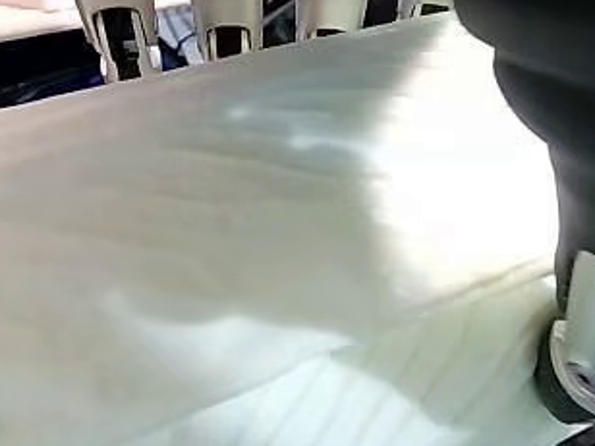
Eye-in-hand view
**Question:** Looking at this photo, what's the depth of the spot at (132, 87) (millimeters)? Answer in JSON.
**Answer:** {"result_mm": 116}

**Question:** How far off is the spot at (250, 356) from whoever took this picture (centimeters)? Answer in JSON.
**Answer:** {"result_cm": 8.1}

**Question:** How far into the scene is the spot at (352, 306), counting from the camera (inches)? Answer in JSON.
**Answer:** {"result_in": 3.4}

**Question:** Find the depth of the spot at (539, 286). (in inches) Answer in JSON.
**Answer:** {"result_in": 3.7}

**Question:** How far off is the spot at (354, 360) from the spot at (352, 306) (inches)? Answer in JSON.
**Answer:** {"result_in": 0.3}

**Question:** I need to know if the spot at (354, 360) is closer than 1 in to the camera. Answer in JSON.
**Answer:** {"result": false}

